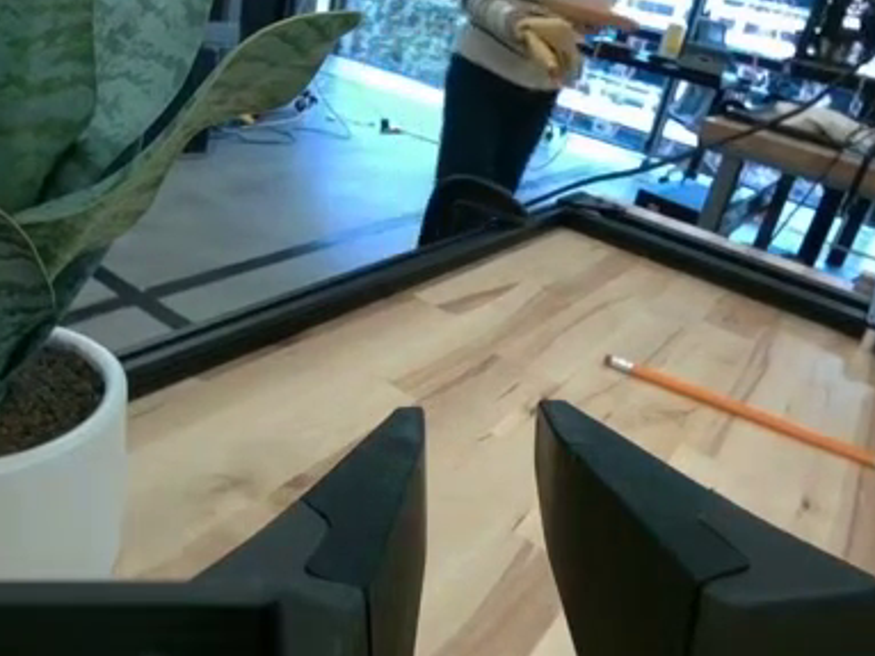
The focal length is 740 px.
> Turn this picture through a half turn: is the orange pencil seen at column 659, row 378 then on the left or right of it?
Left.
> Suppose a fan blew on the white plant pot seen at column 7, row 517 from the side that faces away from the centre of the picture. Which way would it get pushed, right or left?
Right.
